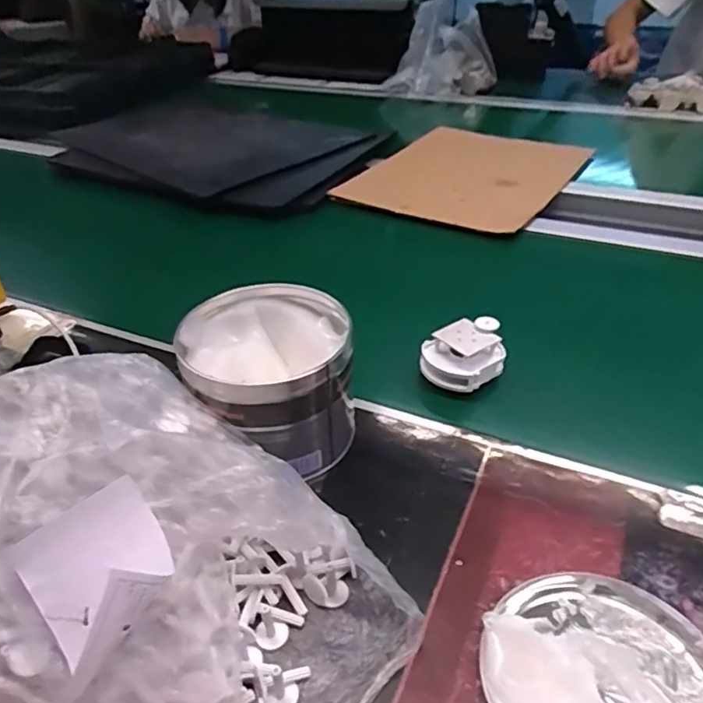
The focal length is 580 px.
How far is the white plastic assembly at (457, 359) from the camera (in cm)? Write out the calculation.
Opposite edges: (419, 354), (506, 354)
Real size ≈ 7.6 cm
Size in pixels = 506 − 419 = 87 px
Depth = focal length × real size / size in pixels = 580 × 7.6 / 87 = 50.7 cm
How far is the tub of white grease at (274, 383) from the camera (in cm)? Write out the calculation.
Opposite edges: (308, 287), (310, 484)
Real size ≈ 15.4 cm
Size in pixels = √((310 − 308)² + (484 − 287)²) = 197 px
Depth = focal length × real size / size in pixels = 580 × 15.4 / 197 = 45.3 cm
